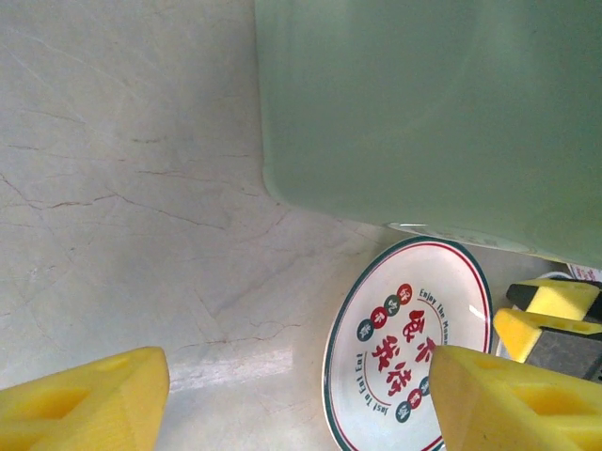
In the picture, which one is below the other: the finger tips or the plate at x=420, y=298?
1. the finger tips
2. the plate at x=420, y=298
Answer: 1.
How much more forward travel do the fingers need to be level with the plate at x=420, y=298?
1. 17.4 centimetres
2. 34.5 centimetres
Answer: 1.
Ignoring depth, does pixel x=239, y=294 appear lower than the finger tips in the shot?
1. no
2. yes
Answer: 1.
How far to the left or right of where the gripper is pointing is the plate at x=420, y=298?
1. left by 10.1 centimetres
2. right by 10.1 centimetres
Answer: 2.
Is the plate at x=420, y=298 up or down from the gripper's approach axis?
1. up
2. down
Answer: 2.
